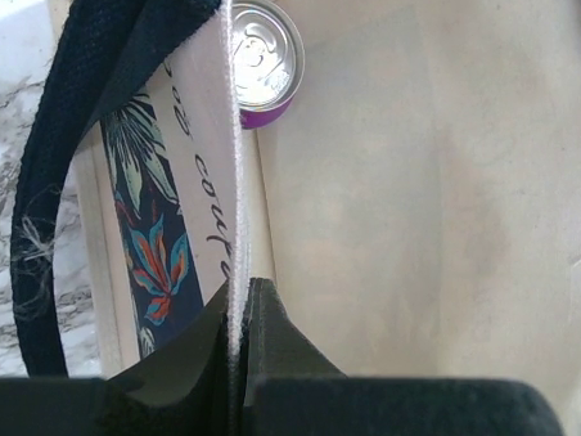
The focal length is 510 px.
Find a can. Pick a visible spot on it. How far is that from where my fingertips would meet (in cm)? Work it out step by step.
Where the fingertips would meet: pixel (246, 289), depth ≈ 14.9 cm
Can: pixel (268, 46), depth ≈ 23.8 cm
Ahead = object depth − fingertip depth = 23.8 − 14.9 = 8.9 cm
Right of the fingertips ≈ 0.6 cm
Down from the fingertips ≈ -10.4 cm
Straight-line distance = √(ahead² + right² + down²) = √(8.9² + 0.6² + (-10.4)²) = 13.7 cm
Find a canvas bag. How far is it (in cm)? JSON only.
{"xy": [438, 206], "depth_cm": 25.2}
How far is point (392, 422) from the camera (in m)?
0.032
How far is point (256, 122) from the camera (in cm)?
24.9
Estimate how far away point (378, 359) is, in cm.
30.2
